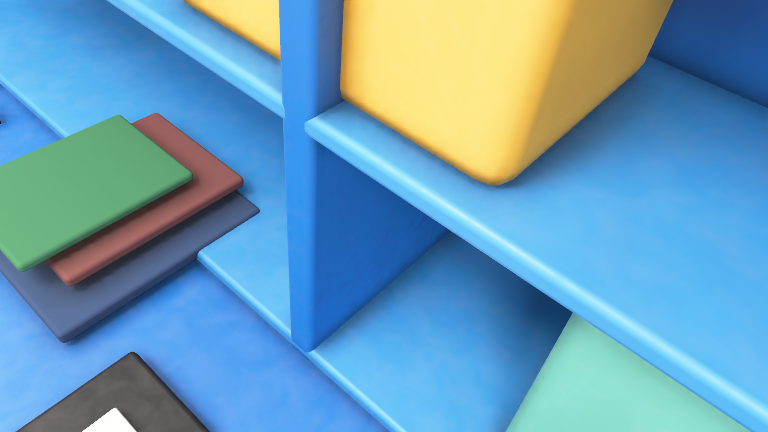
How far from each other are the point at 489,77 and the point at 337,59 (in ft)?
0.561

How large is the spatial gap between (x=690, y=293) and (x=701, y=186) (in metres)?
0.147

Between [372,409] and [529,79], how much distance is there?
22.86 inches

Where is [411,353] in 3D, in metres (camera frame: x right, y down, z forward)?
(0.044, 0.218, 0.926)

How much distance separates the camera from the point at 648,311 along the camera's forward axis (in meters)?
0.457

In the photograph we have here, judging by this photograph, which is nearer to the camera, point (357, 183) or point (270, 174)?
point (357, 183)

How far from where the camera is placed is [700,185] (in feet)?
1.878

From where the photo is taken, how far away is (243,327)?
3.166 ft

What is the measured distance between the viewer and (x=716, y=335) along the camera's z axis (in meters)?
0.447

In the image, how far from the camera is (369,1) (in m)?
0.510

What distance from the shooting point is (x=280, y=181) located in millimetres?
1172

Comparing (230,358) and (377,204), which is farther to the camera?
(230,358)

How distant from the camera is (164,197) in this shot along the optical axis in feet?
3.427

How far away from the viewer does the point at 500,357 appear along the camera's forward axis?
0.937 meters

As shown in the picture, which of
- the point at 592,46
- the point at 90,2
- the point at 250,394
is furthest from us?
the point at 90,2

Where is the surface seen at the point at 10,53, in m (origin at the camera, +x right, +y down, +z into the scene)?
(-0.891, -0.388, 1.392)

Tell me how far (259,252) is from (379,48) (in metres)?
0.595

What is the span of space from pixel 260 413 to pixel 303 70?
0.542 meters

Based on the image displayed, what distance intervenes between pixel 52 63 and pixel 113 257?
0.695 meters

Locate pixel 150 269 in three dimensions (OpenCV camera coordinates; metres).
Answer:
(-0.393, 0.090, 0.982)

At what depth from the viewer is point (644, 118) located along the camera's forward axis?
0.645 meters

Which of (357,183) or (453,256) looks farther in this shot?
(453,256)

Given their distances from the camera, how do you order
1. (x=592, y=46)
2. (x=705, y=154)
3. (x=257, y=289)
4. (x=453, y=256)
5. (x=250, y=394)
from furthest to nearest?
(x=453, y=256) > (x=257, y=289) > (x=250, y=394) > (x=705, y=154) > (x=592, y=46)
